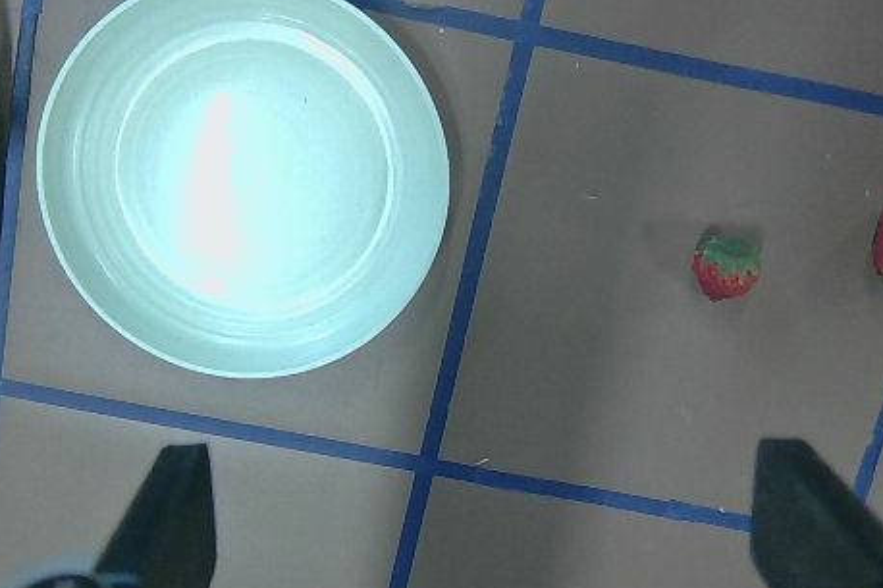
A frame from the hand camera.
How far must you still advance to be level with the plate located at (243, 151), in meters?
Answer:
around 0.29 meters
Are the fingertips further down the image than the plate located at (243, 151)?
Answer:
yes
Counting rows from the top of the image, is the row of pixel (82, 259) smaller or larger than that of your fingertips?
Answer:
smaller
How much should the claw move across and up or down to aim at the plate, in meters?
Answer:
0.10 meters left and 0.02 meters up
